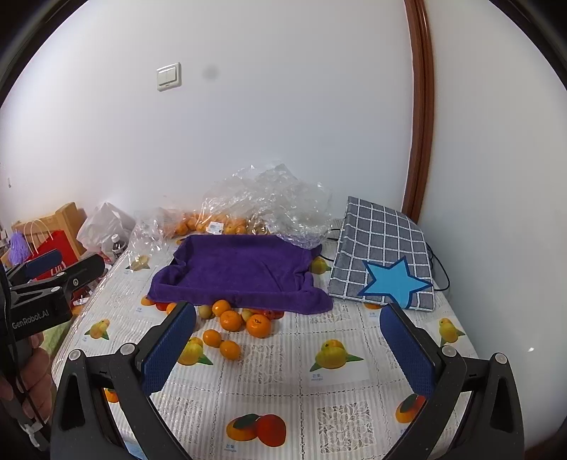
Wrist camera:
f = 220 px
how far apart pixel (291, 124) and pixel (422, 282)
Measure in mm. About 556 millimeters apart.
what is distance of pixel (334, 373) to the camera
Measure in mm. Its depth is about 292 millimeters.
Looking at this photo, what's the depth of pixel (406, 333)? Measure in mm. Depth: 79 millimeters.
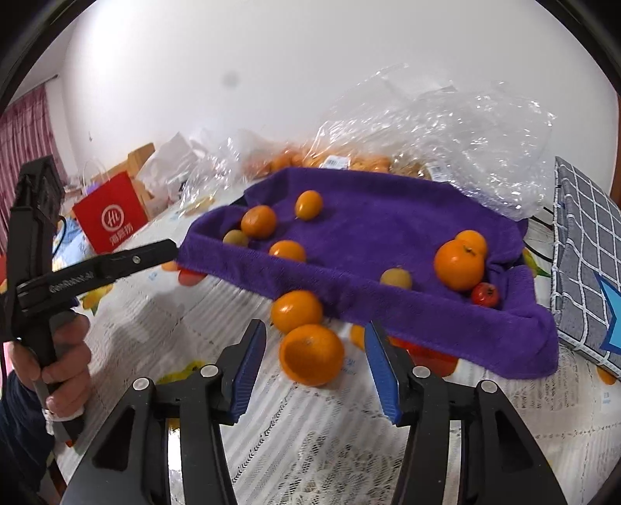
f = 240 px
how far apart pixel (210, 85) and pixel (303, 202)
Measure in mm. About 562 millimeters apart.
what is distance of pixel (461, 127) to the camera
Measure in mm. Its depth is about 257 millimeters.
Looking at this photo, what's the depth of pixel (498, 343)? Measure in mm. Depth: 114 millimeters.
